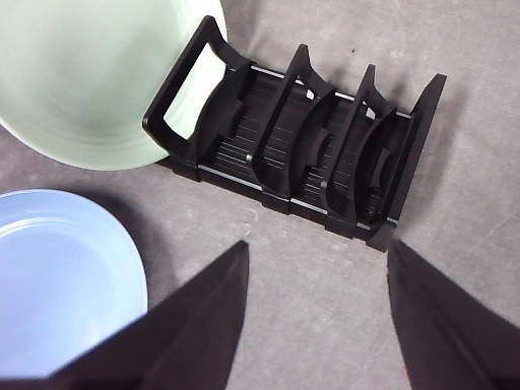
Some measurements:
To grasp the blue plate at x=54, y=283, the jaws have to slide left.
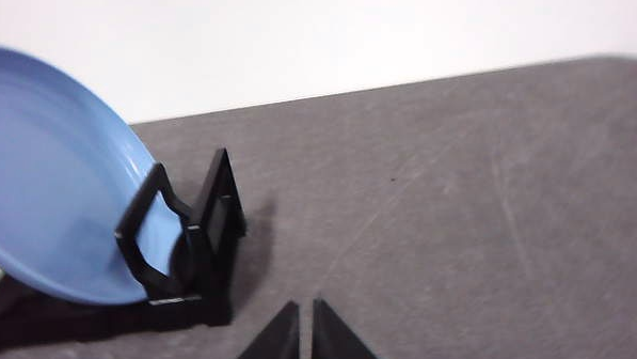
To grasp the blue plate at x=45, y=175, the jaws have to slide left.
